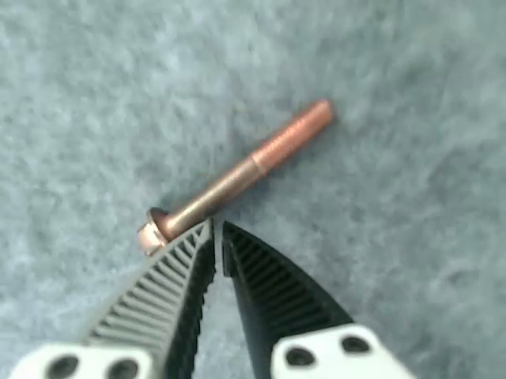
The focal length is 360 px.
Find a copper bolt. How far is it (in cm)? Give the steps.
Pixel: (164, 227)
Endpoints: (139, 240), (331, 109)
Apparent span = sqrt((331 - 139)^2 + (240 - 109)^2) = 232 px
Physical span: about 8.0 cm
Depth = focal length * physical span / apparent span = 360 * 8.0 / 232 = 12.4 cm
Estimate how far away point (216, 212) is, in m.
0.13
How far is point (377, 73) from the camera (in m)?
0.12
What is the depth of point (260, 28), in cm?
11.8
